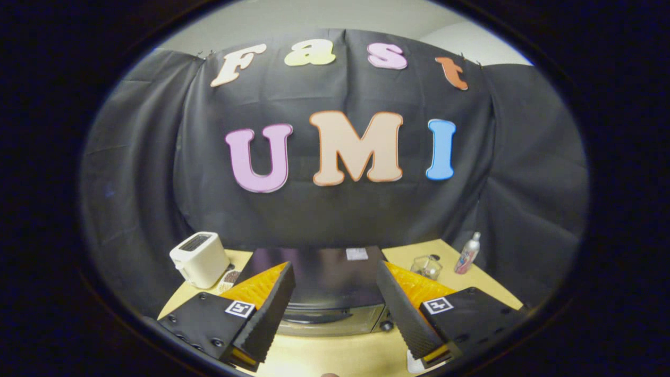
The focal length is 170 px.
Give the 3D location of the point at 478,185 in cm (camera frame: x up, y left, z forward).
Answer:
(3.4, -80.2, 73.2)

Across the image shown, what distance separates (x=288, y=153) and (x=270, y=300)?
0.62m

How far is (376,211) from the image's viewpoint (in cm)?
69.4

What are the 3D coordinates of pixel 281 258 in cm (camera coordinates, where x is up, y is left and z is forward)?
(-18.4, 12.6, 36.1)

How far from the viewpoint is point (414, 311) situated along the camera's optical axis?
0.06 metres

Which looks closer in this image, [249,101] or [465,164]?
[249,101]

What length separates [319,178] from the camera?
64.8 cm

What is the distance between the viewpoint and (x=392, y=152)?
64.3 cm

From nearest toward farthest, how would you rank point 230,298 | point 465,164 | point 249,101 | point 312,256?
point 230,298, point 312,256, point 249,101, point 465,164

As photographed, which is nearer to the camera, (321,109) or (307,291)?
(307,291)

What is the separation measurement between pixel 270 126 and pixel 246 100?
207 mm

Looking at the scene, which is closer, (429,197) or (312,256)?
(312,256)

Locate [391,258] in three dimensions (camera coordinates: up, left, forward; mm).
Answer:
(-326, -229, 630)

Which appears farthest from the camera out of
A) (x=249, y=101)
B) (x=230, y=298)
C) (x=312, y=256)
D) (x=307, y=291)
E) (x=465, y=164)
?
(x=465, y=164)

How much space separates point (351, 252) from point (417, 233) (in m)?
0.50

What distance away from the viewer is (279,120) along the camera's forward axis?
23.82 inches

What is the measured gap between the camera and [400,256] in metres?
0.64

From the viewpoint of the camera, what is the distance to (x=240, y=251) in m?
0.65

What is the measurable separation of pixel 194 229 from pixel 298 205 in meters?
0.61

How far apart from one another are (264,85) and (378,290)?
34.13 inches

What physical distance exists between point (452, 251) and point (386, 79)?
934 mm

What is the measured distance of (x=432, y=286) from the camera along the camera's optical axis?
0.08 meters

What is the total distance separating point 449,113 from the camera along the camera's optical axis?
0.62 meters
